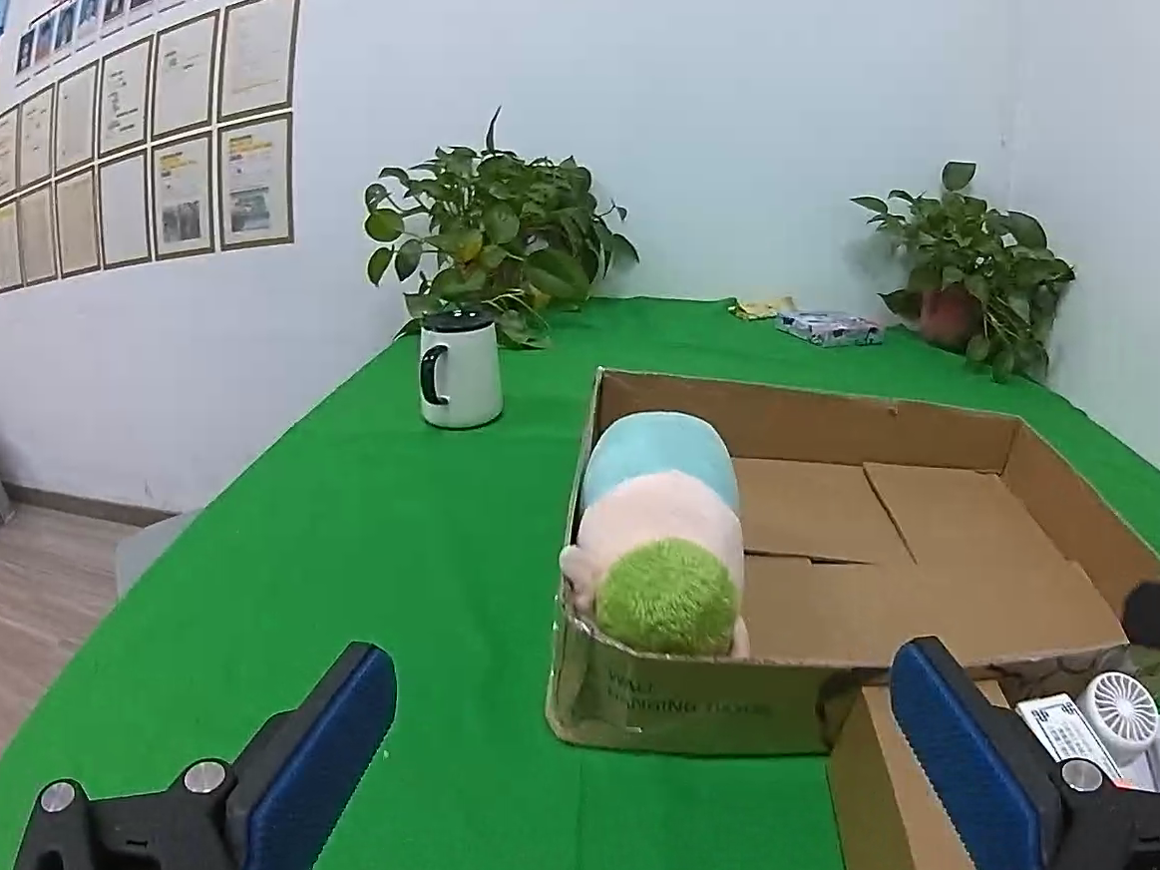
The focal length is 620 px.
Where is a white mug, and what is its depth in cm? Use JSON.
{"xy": [460, 368], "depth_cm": 68.1}
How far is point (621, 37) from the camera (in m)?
1.166
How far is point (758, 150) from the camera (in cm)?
128.1
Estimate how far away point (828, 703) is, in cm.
31.3
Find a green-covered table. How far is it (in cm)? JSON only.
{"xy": [439, 534], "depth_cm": 51.8}
